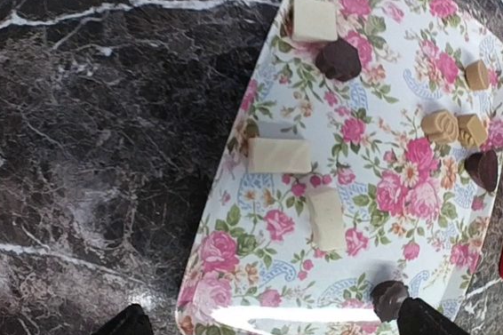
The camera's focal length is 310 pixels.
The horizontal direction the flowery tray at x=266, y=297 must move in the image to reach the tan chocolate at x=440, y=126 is right.
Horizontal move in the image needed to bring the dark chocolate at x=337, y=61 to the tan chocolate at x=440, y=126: right.
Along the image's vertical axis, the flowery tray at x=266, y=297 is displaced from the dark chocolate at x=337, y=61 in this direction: down.
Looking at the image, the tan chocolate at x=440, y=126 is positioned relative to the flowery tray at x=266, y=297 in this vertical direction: up.
